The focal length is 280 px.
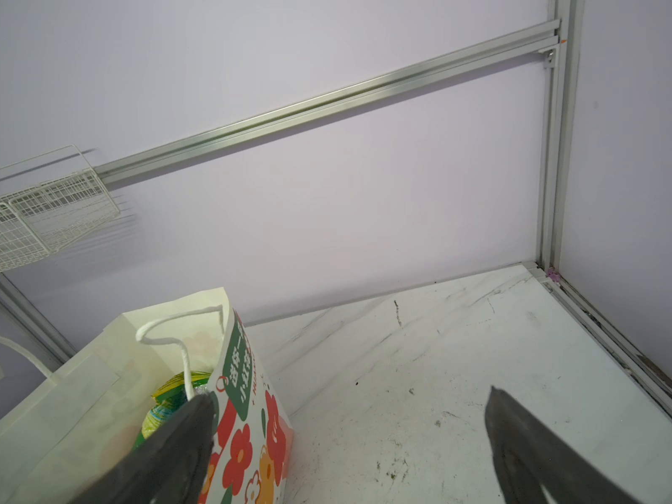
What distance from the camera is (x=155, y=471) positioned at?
0.070 metres

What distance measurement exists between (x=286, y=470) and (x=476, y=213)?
524 mm

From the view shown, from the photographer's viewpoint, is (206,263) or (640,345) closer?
(640,345)

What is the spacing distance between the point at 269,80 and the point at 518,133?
43.9 centimetres

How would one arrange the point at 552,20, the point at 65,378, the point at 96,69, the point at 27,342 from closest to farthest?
the point at 65,378
the point at 552,20
the point at 96,69
the point at 27,342

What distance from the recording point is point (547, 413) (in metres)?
0.361

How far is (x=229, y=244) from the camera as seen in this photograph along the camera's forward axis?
0.610 meters

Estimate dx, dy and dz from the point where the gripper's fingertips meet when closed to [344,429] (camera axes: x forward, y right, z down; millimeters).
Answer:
(329, 11, 197)

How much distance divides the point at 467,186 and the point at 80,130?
0.708m

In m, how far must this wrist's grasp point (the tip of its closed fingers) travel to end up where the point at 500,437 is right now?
0.048

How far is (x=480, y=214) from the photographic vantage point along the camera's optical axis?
56.1 cm

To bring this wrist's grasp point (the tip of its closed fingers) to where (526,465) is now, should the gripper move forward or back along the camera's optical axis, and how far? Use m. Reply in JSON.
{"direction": "back", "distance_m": 0.023}

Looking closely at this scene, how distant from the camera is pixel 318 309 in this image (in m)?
0.694

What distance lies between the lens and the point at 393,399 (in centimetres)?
43.8

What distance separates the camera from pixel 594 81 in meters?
0.390

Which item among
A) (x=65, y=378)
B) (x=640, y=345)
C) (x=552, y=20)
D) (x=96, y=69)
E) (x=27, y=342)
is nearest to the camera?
(x=65, y=378)

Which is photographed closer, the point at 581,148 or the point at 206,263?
the point at 581,148

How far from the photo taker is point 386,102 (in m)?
0.468

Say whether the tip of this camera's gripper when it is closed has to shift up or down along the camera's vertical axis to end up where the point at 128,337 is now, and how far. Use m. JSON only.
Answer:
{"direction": "down", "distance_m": 0.037}

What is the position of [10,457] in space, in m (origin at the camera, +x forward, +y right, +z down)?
(0.239, -0.260, 0.154)

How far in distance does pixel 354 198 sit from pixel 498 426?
48.9 cm

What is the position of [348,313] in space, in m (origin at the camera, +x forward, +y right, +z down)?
(0.616, 0.028, 0.125)

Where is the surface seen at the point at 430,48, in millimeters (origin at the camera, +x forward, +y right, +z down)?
(423, 147, -295)

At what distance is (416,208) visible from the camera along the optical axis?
0.559 m

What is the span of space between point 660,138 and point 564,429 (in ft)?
1.146

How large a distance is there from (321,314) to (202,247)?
290mm
